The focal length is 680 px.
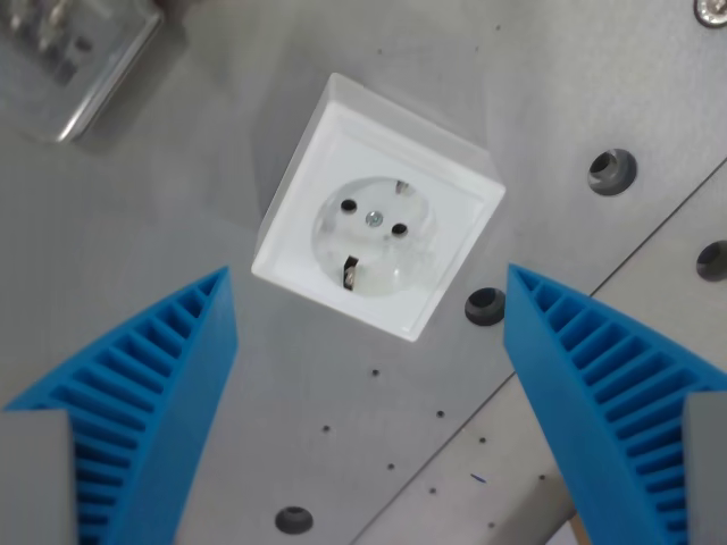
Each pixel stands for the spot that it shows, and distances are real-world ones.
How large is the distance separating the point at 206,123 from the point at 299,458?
0.507 feet

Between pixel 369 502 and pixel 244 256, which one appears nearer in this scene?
pixel 244 256

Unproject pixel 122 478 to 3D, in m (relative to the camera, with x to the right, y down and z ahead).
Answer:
(-0.034, 0.028, 0.097)

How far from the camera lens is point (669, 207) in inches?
10.48

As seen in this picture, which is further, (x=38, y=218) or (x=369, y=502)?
(x=369, y=502)

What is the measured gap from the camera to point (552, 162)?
0.843ft

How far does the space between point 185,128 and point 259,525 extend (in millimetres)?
190

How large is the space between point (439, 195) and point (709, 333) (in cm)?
15.5

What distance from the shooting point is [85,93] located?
222 mm

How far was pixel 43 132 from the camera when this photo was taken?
22.3cm

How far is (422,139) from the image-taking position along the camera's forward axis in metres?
0.216

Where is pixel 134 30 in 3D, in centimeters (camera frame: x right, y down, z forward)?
(-7.3, -7.8, 21.6)

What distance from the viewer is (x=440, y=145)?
0.221 metres

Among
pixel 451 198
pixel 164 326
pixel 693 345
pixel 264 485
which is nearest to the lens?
pixel 164 326

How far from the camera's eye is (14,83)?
21.6cm

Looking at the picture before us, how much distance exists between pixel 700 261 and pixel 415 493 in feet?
0.529

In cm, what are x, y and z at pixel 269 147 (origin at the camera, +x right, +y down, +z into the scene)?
(-3.6, -4.8, 25.0)

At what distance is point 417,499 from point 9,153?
0.226 metres

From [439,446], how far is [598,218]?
4.85 inches

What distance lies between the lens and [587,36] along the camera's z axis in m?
0.238

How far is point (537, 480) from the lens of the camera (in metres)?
0.322

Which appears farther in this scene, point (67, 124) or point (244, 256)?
point (244, 256)

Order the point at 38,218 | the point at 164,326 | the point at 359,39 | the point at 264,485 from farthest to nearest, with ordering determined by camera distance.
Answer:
the point at 264,485
the point at 38,218
the point at 359,39
the point at 164,326
